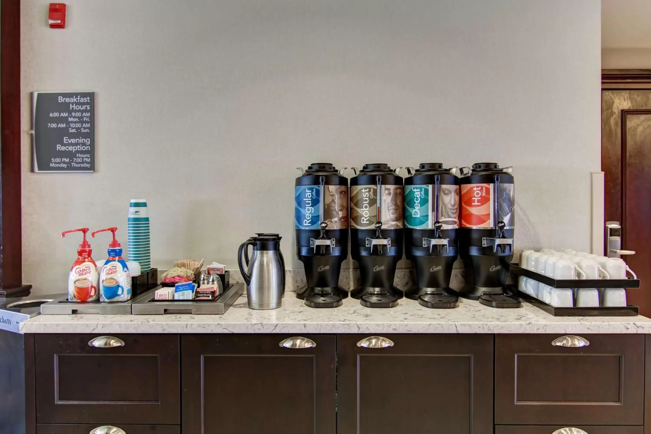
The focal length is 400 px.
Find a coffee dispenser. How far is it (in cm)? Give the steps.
Location: (486, 233)
Edge pixels: (486, 163), (487, 304)
Apparent size = sqrt((487 - 486)^2 + (304 - 163)^2) = 141 px
Physical size ≈ 59.7 cm
Depth = focal length * physical size / apparent size = 400 * 59.7 / 141 = 169.4 cm
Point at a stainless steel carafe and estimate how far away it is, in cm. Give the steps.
Location: (263, 272)
Edge pixels: (260, 236), (266, 308)
Apparent size = sqrt((266 - 260)^2 + (308 - 236)^2) = 72 px
Physical size ≈ 29.1 cm
Depth = focal length * physical size / apparent size = 400 * 29.1 / 72 = 161.7 cm
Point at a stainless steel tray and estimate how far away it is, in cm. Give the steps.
Location: (189, 305)
Edge pixels: (131, 310), (241, 295)
Apparent size = sqrt((241 - 131)^2 + (310 - 295)^2) = 111 px
Physical size ≈ 42.3 cm
Depth = focal length * physical size / apparent size = 400 * 42.3 / 111 = 152.4 cm
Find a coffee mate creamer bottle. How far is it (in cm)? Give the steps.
Location: (83, 272)
Edge pixels: (81, 227), (84, 300)
Apparent size = sqrt((84 - 81)^2 + (300 - 227)^2) = 73 px
Physical size ≈ 28.7 cm
Depth = focal length * physical size / apparent size = 400 * 28.7 / 73 = 157.3 cm
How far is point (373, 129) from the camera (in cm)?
196.7
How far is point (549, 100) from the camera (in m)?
1.949
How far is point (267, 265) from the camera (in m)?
1.605
